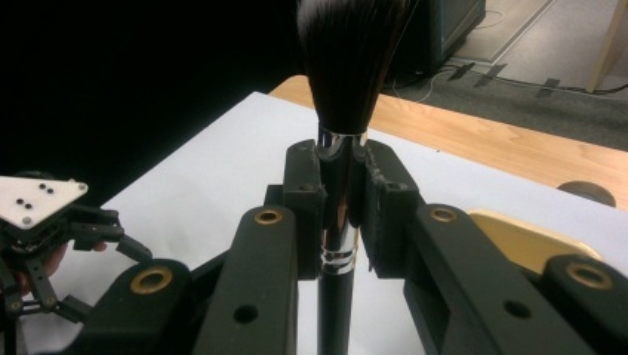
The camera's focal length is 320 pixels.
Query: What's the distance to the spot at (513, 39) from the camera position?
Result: Approx. 1.69 m
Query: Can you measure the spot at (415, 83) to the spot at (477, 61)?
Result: Approx. 0.35 m
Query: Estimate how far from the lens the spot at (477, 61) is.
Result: Approx. 1.65 m
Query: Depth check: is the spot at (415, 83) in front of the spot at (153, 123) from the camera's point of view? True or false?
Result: False
